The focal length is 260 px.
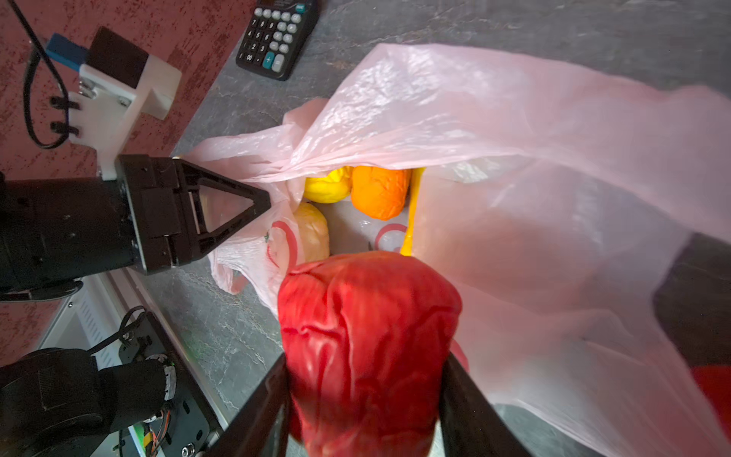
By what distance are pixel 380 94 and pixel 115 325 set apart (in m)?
0.51

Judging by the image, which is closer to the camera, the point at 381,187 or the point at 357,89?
the point at 357,89

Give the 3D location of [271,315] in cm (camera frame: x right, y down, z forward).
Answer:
(-10.4, 10.2, 29.9)

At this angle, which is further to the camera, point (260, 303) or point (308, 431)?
point (260, 303)

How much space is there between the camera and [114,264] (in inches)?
6.38

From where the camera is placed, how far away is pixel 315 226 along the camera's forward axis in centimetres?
24.9

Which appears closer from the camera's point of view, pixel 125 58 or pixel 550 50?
pixel 125 58

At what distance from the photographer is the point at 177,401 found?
308 mm

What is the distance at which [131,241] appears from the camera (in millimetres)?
159

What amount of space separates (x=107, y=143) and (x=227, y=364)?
0.25m

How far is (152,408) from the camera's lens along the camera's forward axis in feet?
0.97

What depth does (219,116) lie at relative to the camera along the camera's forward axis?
0.42 m

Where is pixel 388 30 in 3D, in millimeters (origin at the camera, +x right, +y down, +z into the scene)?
(36, -230, 329)

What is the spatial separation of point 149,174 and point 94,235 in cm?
4.4

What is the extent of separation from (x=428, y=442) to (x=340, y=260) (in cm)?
6.0

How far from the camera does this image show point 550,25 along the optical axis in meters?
0.25

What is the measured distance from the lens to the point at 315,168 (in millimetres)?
177

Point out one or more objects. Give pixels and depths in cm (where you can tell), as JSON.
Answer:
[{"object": "black calculator", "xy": [277, 35], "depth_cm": 37.6}, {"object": "banana", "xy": [411, 213], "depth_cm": 21.5}, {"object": "red fruit", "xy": [367, 336], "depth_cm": 7.3}, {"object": "orange fruit", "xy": [380, 191], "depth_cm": 21.7}, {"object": "bag", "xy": [494, 118]}]
